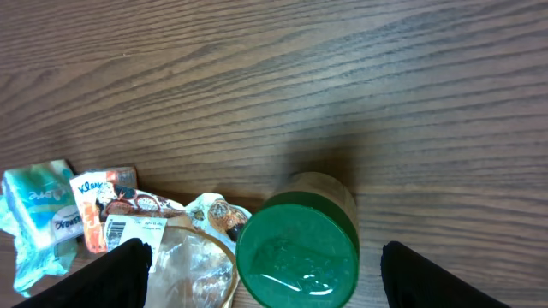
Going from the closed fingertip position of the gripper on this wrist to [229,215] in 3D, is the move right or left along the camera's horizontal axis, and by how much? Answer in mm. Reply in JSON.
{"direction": "left", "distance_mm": 34}

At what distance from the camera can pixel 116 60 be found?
254mm

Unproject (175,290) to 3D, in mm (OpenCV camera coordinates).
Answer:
(-77, 110, 219)

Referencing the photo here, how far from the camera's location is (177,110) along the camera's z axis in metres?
0.24

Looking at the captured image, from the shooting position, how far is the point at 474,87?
183 mm

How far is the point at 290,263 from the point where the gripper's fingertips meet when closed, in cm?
5.6

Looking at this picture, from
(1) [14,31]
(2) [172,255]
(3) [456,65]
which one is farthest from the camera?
(1) [14,31]

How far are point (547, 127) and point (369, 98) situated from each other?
0.363 feet

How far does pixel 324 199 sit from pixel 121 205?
0.17 meters

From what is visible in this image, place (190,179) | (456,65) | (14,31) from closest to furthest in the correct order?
(456,65)
(190,179)
(14,31)

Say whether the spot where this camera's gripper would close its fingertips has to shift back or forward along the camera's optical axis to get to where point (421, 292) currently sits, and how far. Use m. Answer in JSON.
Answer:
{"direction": "back", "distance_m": 0.023}

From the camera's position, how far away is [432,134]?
7.62 inches

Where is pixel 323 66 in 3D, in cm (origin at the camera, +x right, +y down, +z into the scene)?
(3.8, -6.5, 20.7)

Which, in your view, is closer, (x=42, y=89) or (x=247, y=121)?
(x=247, y=121)

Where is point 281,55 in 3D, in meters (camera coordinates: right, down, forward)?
(0.007, -0.075, 0.214)

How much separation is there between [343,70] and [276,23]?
6.3 cm

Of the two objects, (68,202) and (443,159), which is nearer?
(443,159)

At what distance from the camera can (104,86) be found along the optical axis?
0.26m

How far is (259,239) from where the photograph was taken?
5.81 inches

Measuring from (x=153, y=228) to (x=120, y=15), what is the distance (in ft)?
0.62

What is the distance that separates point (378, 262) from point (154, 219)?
17.8cm

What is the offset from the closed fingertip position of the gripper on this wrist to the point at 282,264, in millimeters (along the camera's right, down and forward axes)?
(6, 24, 52)

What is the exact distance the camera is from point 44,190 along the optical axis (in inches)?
9.76

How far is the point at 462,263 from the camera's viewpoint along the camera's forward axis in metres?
0.20

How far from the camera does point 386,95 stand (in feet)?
0.65

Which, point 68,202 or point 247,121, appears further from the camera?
point 68,202

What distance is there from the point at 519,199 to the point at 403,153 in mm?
79
